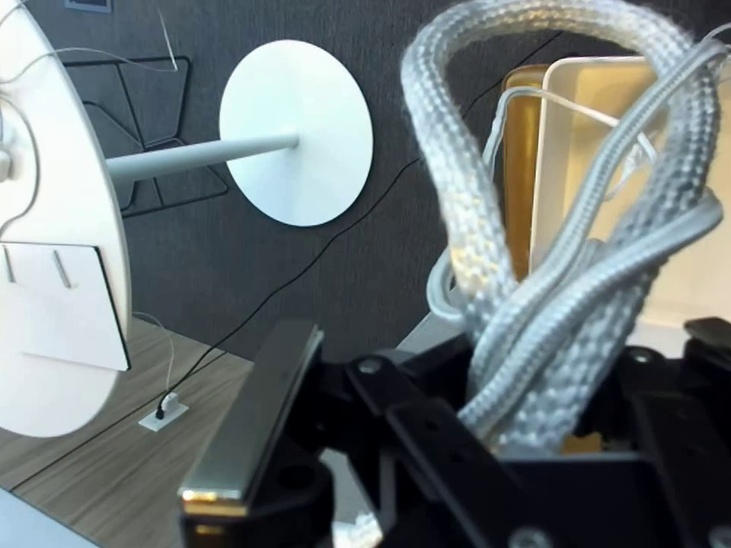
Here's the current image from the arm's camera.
how far between pixel column 365, row 302 and the round white table at column 65, row 370
Use meters.
1.10 m
How much is the distance from pixel column 214, row 162 to pixel column 321, row 194, in meters?
0.37 m
How far does pixel column 180, row 233 sit from pixel column 2, row 55, in meters?
1.50 m
